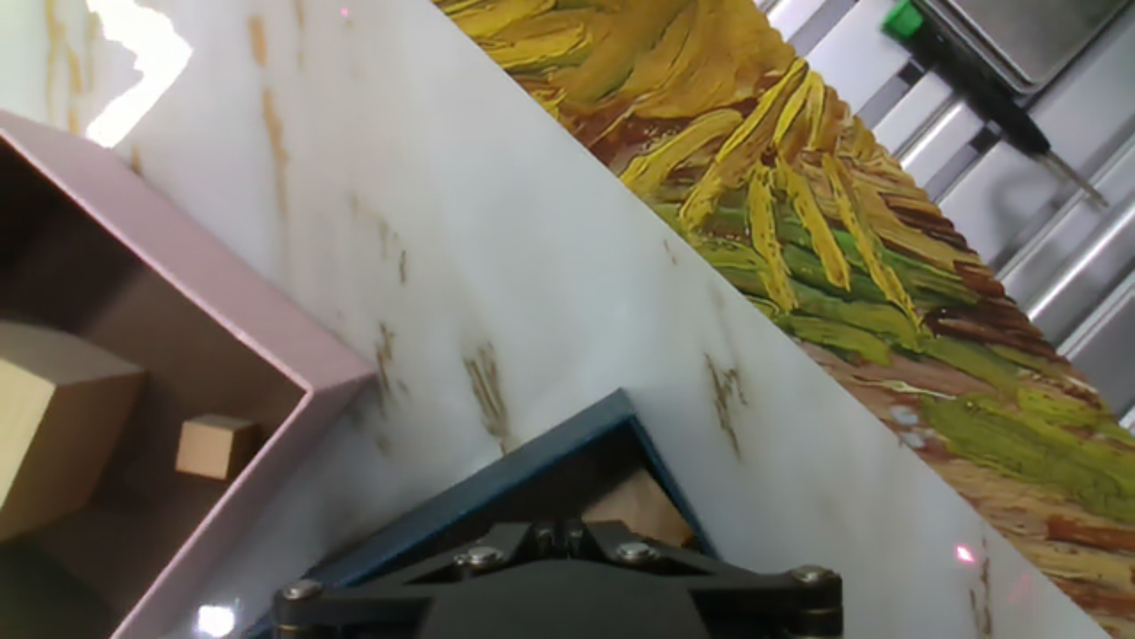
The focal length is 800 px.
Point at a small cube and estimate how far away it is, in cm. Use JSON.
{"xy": [220, 448], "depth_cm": 30.3}
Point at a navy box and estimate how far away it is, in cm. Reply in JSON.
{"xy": [532, 465], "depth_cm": 26.5}
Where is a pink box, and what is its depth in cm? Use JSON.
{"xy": [229, 311], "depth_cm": 26.2}
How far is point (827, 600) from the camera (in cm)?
11.8
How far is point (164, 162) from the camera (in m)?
0.325
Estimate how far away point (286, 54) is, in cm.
32.3
